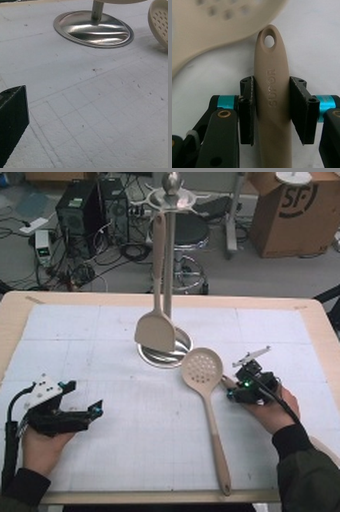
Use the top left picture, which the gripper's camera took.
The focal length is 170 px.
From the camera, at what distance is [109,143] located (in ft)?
0.498

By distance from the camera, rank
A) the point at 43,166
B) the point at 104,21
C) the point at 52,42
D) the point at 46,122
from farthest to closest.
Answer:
the point at 104,21, the point at 52,42, the point at 46,122, the point at 43,166

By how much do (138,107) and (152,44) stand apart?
0.166 m

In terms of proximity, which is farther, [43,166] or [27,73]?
[27,73]

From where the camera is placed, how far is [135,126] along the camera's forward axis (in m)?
0.170

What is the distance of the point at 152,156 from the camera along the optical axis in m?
0.149

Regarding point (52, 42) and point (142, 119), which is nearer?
point (142, 119)

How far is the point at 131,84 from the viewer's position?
218mm

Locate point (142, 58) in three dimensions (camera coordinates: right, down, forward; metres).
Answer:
(0.091, -0.039, 0.267)

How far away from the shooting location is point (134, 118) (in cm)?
17.8

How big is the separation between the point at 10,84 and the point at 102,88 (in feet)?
0.342

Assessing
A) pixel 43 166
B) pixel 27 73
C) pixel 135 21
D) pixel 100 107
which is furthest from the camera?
pixel 135 21

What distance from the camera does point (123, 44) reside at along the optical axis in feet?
0.946

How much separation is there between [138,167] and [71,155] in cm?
5.6

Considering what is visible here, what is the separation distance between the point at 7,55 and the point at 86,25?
146 mm

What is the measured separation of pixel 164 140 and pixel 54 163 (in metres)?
0.103

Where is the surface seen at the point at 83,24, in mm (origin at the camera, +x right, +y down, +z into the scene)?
(-1, -106, 310)

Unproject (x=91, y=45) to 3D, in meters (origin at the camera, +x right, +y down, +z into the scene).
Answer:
(0.012, -0.059, 0.271)

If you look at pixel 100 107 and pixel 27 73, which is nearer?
pixel 100 107

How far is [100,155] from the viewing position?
143 millimetres

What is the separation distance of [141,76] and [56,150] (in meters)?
0.149

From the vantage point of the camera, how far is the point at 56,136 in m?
0.150

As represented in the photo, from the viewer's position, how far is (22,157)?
132 mm
